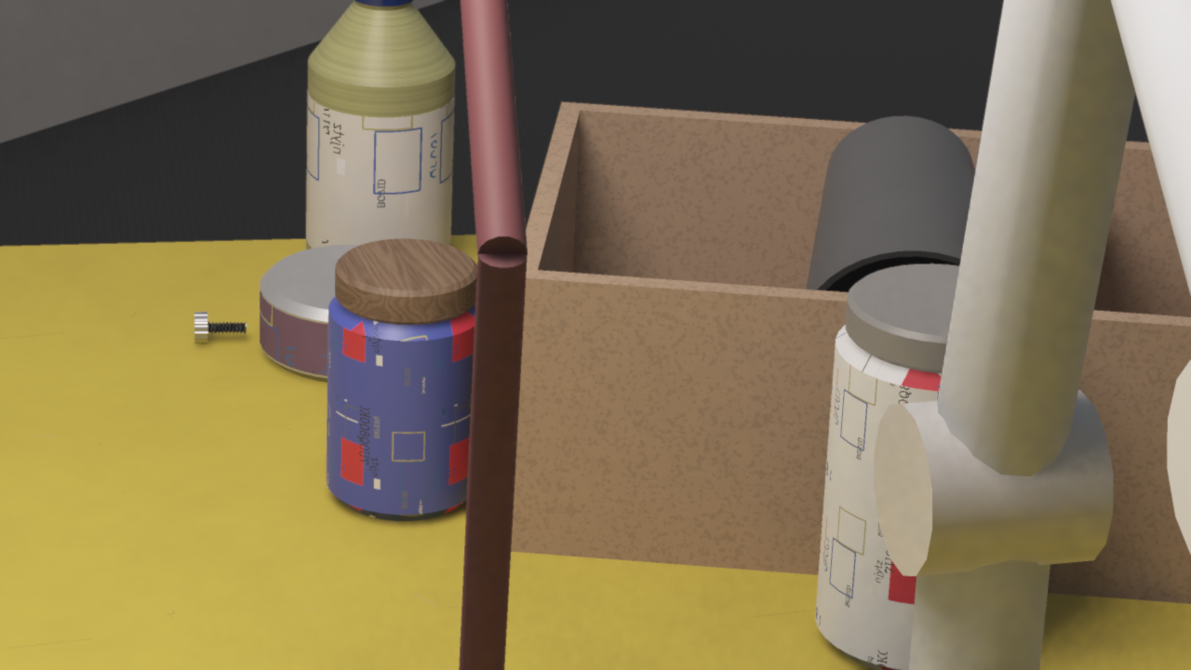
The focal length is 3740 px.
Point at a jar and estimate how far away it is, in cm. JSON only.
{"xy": [400, 379], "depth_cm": 149.7}
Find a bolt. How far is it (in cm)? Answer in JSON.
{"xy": [213, 328], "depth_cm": 168.0}
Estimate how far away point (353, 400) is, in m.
1.509
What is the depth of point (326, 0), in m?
4.824
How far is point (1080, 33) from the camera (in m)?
1.141
